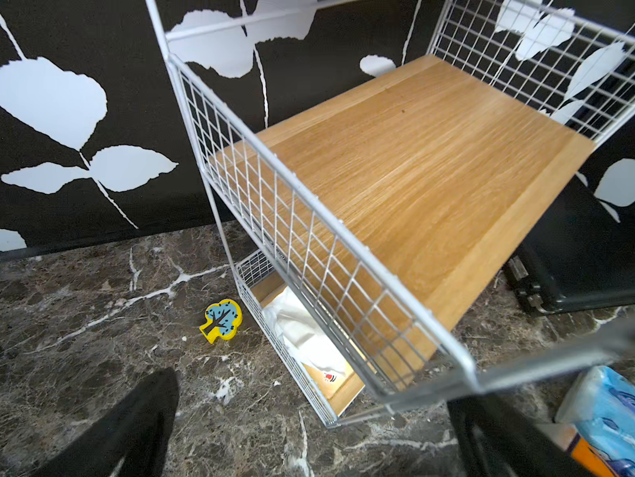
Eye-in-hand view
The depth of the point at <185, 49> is two hundred eighty-three millimetres.
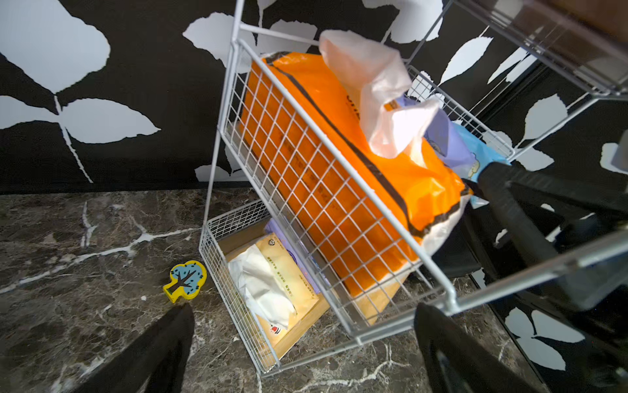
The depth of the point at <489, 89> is five hundred eighty-four millimetres.
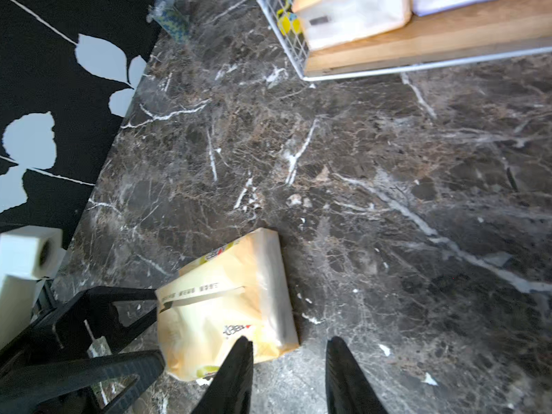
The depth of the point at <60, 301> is four hundred sixty-four millimetres.
